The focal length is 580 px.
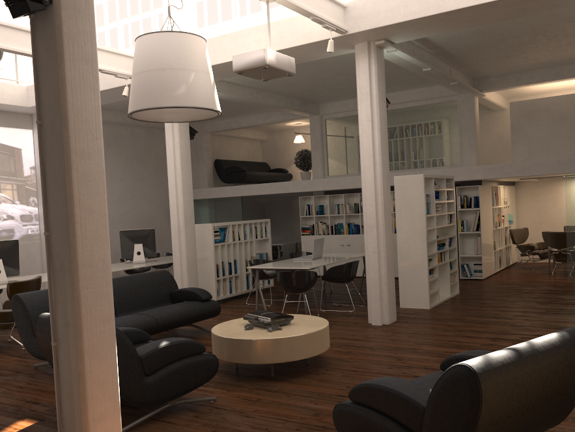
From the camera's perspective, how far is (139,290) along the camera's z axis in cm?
1018

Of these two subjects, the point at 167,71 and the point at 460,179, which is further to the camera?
the point at 460,179

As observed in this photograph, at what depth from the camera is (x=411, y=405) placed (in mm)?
4030

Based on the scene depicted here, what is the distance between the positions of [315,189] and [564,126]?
22.7 feet

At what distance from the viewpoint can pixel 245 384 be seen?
23.6 feet

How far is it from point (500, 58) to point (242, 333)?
9435mm

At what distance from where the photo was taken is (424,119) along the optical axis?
1638cm

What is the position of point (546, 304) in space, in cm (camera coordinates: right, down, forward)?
(510, 175, 1125)

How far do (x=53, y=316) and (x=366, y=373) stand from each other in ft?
13.1

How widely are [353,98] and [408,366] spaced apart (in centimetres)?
1111

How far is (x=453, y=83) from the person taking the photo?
44.8ft

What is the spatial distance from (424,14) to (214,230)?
23.0 ft

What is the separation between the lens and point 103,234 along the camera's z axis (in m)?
5.10

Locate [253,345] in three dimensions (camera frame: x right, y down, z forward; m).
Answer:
(-0.42, 1.61, 7.17)

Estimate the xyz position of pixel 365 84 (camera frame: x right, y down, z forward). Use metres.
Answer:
(1.37, -2.31, 10.17)

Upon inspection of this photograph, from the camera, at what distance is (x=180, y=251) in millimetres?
12805

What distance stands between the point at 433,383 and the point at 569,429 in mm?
1482

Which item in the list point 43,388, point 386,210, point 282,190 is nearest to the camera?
point 43,388

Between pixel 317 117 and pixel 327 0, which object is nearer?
pixel 327 0

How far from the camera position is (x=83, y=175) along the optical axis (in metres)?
4.95

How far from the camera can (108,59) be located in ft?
37.6

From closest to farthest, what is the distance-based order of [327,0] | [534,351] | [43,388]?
[534,351] < [43,388] < [327,0]

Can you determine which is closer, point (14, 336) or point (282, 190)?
point (14, 336)
